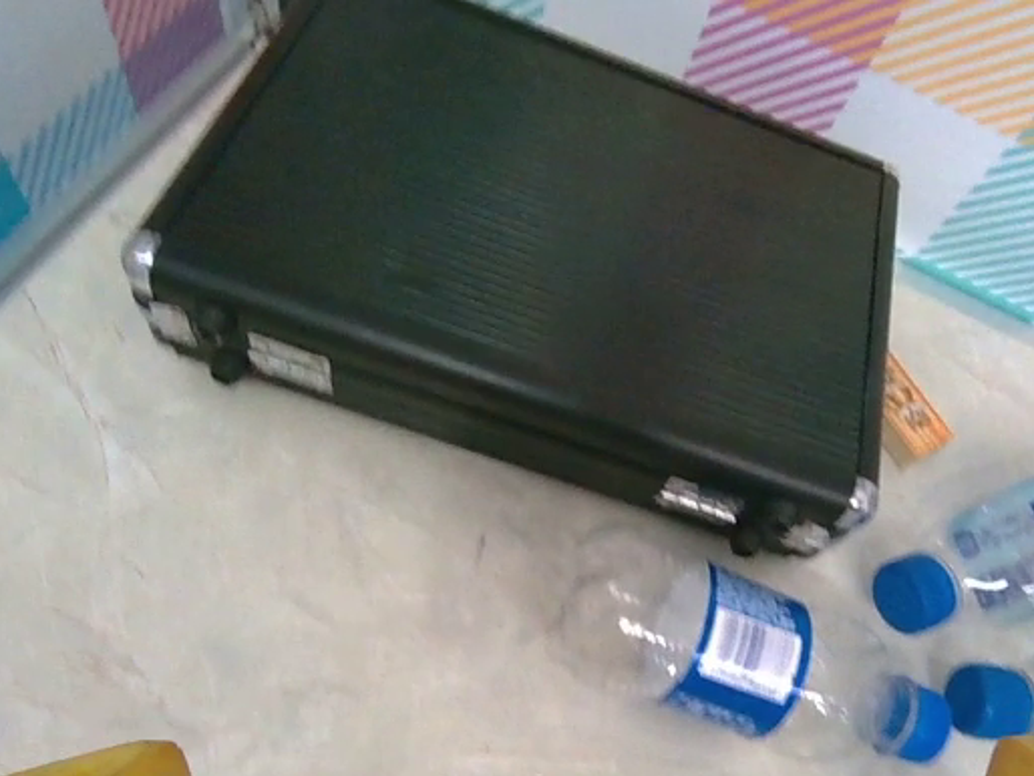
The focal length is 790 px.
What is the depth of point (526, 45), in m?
0.362
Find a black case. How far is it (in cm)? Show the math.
Position in the image: (451, 222)
Edges: (202, 144), (882, 369)
Size in pixels = √((882 − 202)² + (369 − 144)²) = 716 px
Real size ≈ 28.4 cm
Depth = focal length × real size ÷ size in pixels = 790 × 28.4 ÷ 716 = 31.3 cm
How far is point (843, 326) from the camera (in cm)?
33.5
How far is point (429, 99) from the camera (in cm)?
33.4
